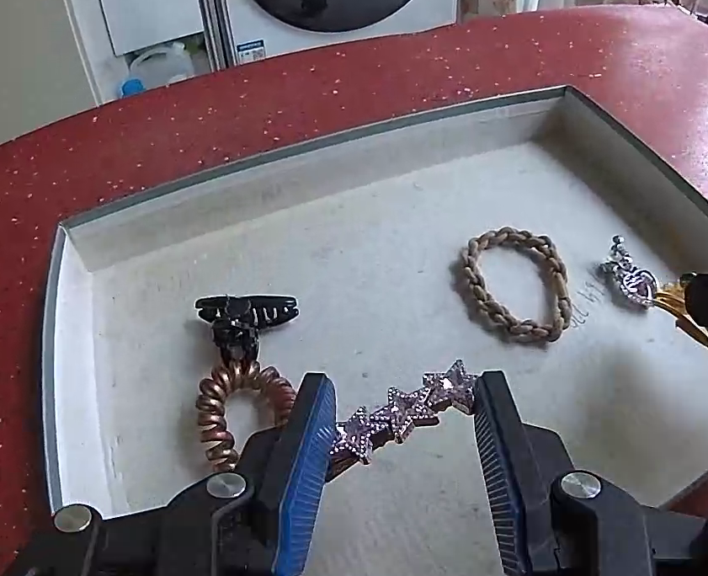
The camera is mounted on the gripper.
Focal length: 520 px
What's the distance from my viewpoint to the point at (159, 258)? About 24.8 cm
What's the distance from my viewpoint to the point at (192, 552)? About 6.7 cm
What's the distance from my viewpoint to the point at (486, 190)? About 26.1 cm
